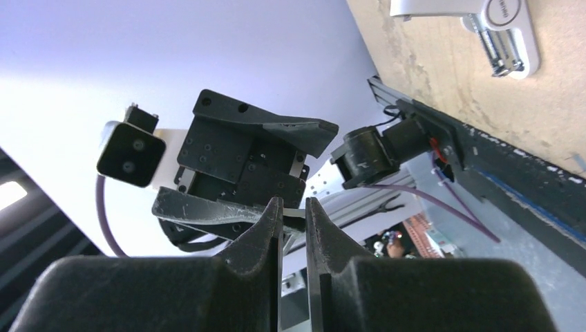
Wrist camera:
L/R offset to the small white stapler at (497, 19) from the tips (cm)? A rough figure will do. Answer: Right by 13 centimeters.
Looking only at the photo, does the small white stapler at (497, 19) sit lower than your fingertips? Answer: No.
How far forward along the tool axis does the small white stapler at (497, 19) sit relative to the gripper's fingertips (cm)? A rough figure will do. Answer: 11 centimeters.
